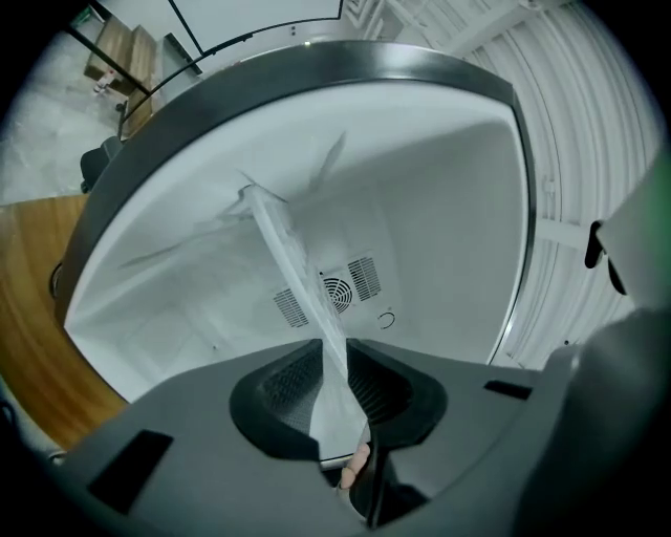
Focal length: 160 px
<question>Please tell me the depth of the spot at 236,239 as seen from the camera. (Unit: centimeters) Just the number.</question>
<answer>23.7</answer>
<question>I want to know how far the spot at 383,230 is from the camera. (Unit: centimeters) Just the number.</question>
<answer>27.7</answer>
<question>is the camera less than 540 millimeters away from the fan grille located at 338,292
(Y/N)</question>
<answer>Y</answer>
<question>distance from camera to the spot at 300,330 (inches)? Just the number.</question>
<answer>12.3</answer>
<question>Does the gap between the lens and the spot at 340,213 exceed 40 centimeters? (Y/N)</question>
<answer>N</answer>
